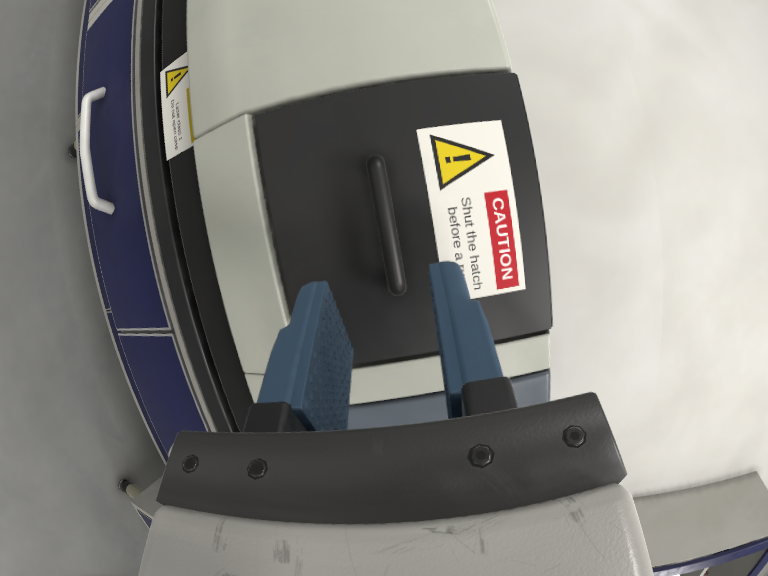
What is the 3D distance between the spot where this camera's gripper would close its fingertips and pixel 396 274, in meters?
0.056

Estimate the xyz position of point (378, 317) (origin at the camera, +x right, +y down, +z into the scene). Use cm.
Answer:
(-0.3, 1.8, 21.6)

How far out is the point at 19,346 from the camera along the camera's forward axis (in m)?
0.540

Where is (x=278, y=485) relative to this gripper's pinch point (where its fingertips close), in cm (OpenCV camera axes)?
(-2.1, 2.9, -7.3)

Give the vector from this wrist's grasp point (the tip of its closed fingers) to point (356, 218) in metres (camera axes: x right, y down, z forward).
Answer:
(-0.017, -0.049, 0.073)

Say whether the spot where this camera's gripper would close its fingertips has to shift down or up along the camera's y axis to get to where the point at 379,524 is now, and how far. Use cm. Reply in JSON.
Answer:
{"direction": "down", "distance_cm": 3.1}

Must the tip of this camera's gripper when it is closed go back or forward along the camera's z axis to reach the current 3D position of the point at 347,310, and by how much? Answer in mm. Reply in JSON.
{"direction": "forward", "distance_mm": 84}

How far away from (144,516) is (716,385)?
5.485 ft

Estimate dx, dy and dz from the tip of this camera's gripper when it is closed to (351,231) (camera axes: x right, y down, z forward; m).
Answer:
(-0.020, -0.042, 0.074)

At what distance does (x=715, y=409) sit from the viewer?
0.733m

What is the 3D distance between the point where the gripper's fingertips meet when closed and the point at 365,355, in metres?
0.097

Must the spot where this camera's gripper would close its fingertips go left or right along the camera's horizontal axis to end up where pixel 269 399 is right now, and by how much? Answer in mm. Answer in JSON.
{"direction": "left", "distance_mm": 30}

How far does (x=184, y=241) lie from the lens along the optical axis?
255 mm

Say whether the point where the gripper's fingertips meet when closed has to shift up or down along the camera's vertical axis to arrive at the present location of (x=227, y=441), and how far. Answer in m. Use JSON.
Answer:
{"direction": "down", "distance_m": 0.025}

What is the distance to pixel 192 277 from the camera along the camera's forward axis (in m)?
0.261

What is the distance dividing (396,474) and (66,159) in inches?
45.82

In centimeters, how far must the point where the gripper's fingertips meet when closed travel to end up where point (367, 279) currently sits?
8.2

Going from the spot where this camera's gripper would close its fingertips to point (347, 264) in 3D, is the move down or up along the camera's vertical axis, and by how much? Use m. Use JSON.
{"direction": "up", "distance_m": 0.023}

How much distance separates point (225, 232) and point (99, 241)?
0.311 meters

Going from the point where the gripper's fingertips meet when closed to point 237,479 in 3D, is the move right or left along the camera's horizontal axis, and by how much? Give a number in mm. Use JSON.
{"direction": "left", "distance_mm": 31}
